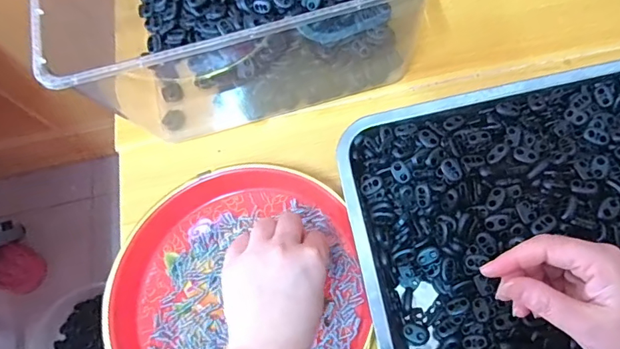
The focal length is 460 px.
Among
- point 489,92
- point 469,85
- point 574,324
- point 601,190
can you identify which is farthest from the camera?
point 469,85

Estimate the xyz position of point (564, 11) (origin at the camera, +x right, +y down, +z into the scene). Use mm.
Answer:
(283, -181, 484)

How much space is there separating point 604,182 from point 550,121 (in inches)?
2.97

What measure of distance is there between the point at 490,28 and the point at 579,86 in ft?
0.442

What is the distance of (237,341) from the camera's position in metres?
0.320

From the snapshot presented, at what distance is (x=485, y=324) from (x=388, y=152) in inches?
6.51

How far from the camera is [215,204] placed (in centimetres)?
45.1

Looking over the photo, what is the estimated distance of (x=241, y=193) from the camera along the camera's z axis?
450 mm

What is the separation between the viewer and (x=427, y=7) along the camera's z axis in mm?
513

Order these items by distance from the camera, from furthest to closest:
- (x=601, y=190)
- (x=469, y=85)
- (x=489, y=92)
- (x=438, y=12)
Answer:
1. (x=438, y=12)
2. (x=469, y=85)
3. (x=489, y=92)
4. (x=601, y=190)

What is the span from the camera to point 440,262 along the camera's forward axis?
37.4 cm

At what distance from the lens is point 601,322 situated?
25.1 centimetres

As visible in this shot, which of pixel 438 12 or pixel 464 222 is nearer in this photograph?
pixel 464 222

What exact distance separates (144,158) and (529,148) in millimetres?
375

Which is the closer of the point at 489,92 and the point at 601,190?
the point at 601,190

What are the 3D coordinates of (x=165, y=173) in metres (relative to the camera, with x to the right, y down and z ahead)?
(-0.141, 0.000, 0.486)

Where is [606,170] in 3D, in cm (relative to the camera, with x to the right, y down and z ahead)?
(24.1, -0.3, 34.5)

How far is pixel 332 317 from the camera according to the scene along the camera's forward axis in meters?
0.387

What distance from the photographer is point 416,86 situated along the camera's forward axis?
1.545ft

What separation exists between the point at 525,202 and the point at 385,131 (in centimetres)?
13.6

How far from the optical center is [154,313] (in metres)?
0.421

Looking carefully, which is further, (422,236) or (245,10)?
(245,10)

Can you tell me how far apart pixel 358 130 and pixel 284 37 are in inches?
5.01
